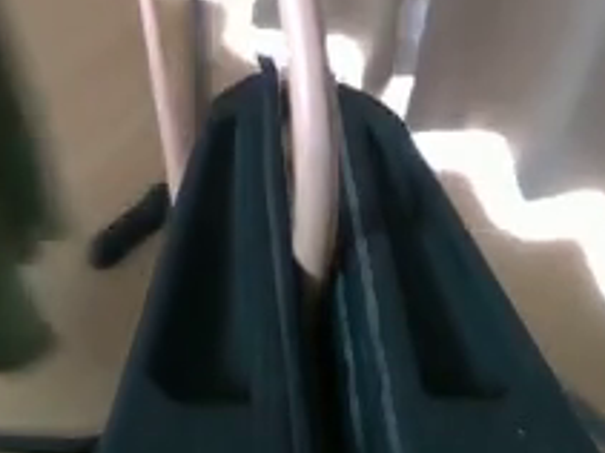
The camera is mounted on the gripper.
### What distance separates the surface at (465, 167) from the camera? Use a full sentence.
From the viewpoint of this photo, the surface at (465, 167) is 126.7 centimetres away.

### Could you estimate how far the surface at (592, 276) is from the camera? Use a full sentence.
Relative to the camera, the surface at (592, 276) sits at a depth of 120.4 centimetres.

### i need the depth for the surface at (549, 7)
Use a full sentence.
The depth of the surface at (549, 7) is 98.8 centimetres.

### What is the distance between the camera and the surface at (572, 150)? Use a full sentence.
From the viewpoint of this photo, the surface at (572, 150) is 113.7 centimetres away.

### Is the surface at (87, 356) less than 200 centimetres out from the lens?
yes

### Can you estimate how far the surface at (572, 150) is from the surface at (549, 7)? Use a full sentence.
In the real scene, the surface at (549, 7) and the surface at (572, 150) are separated by 21.3 centimetres, point to point.

